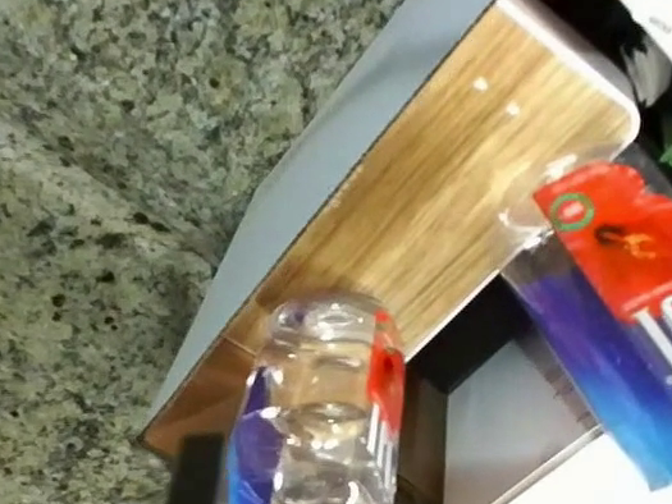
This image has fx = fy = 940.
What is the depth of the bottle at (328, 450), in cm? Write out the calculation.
Physical size ≈ 6.6 cm
Endpoints: (229, 436), (395, 461)
Apparent size = √((395 - 229)² + (461 - 436)²) = 168 px
Distance = focal length · physical size / apparent size = 940 · 6.6 / 168 = 36.9 cm
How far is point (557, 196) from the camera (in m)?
0.347
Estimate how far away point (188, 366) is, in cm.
37.4
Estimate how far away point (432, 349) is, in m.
0.530
